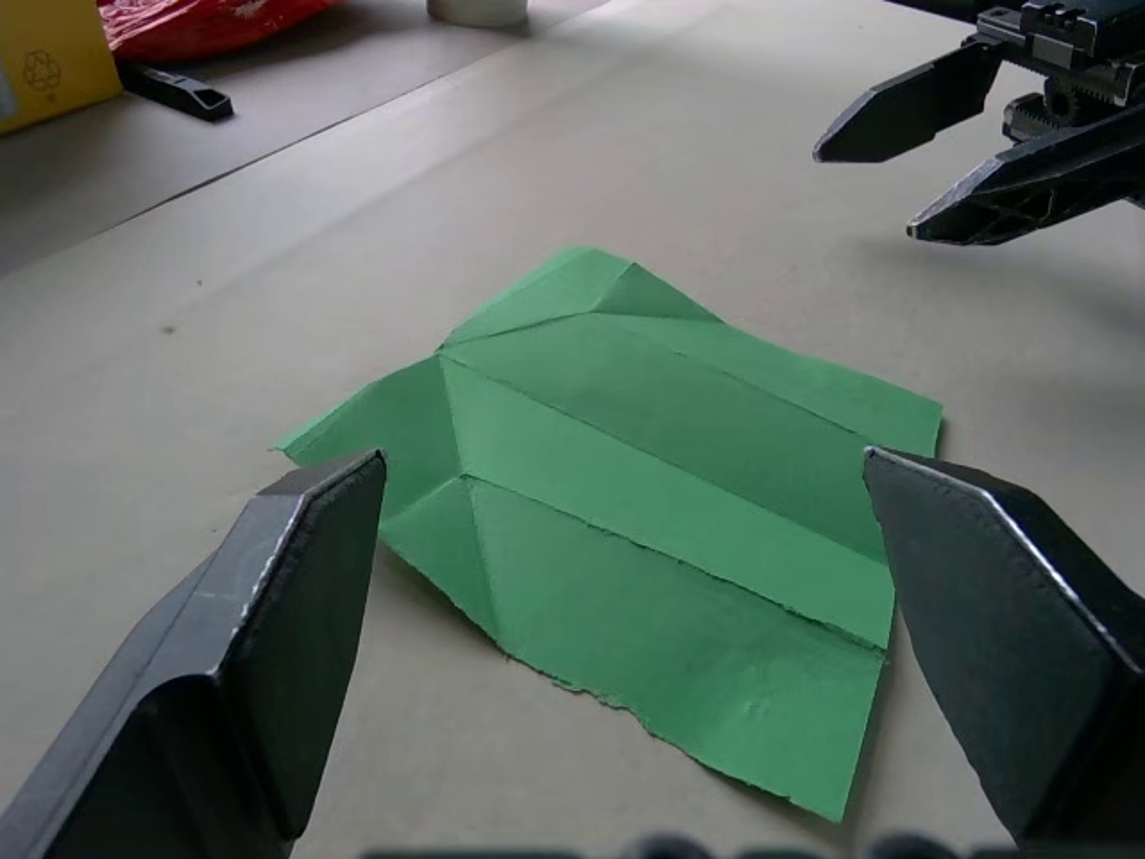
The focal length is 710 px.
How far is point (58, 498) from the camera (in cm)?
17.6
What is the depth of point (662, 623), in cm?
16.7
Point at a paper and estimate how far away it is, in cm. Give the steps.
Position in the image: (627, 478)
Opposite edges: (380, 381), (892, 617)
Size in the image = sqrt((892 - 380)^2 + (617 - 381)^2) = 564 px
True size: about 15.4 cm
Depth = focal length * true size / size in the image = 710 * 15.4 / 564 = 19.4 cm
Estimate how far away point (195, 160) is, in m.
0.297
